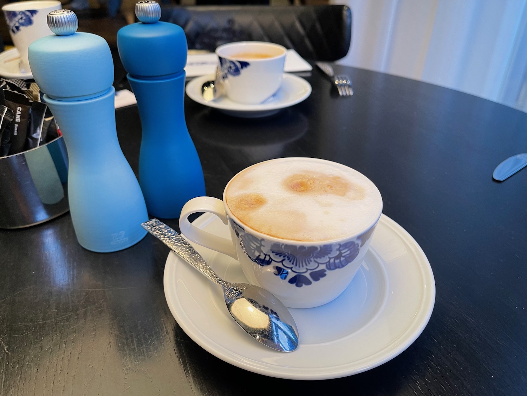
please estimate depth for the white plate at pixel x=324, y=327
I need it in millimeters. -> 334 millimeters
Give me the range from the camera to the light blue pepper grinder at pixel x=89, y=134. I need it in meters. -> 0.36 meters
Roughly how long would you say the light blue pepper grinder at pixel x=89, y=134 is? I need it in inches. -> 6 inches
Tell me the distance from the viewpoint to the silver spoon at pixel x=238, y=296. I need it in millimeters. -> 341 millimeters
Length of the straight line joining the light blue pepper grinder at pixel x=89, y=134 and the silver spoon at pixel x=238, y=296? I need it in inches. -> 6 inches
